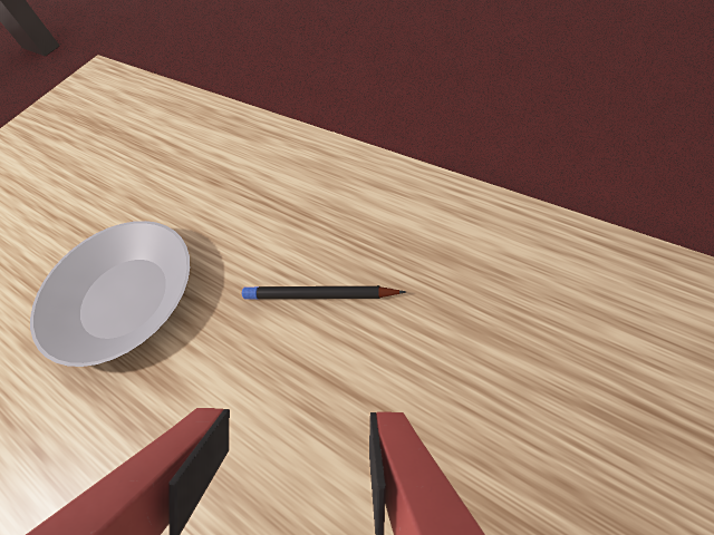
**What's the as-the-crow-flies distance from the plate at (109, 293) to point (450, 103), in cm? Digits only.**
174.6

**From where the camera is, is the plate at (109, 293) the more distant one compared to point (547, 494)?**
yes

**Tell me the distance from the viewpoint to point (534, 443). [cm] Digits only.**
30.1

**Depth-wise, which is further back, point (312, 512) or the pen at (319, 292)?**
pen at (319, 292)

**Tell me how far it is between the pen at (319, 292) and point (312, 512). [cm] Digits only.**
16.2

**depth of point (450, 103)
[cm] Digits only.**
190.1

